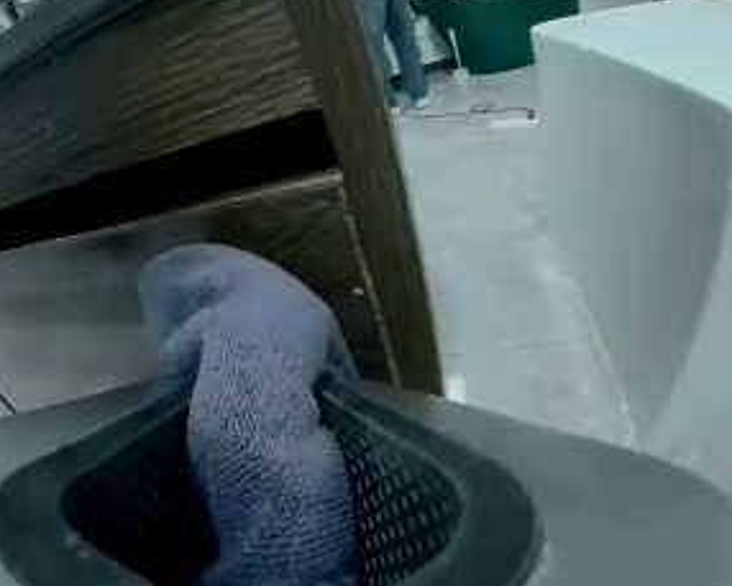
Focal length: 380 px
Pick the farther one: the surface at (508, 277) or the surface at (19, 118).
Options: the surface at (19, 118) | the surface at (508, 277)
the surface at (508, 277)
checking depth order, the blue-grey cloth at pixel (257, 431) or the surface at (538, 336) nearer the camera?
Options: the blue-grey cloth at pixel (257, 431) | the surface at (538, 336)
the blue-grey cloth at pixel (257, 431)
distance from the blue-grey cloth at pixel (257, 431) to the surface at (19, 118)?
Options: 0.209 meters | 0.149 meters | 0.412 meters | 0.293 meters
0.149 meters
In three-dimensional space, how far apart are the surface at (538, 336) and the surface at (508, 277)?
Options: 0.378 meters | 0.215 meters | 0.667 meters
0.215 meters
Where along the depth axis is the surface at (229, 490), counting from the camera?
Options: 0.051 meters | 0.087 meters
0.087 meters
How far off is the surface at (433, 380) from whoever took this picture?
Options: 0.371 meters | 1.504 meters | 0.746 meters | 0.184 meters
0.184 meters
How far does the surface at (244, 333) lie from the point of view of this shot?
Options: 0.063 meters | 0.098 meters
0.098 meters
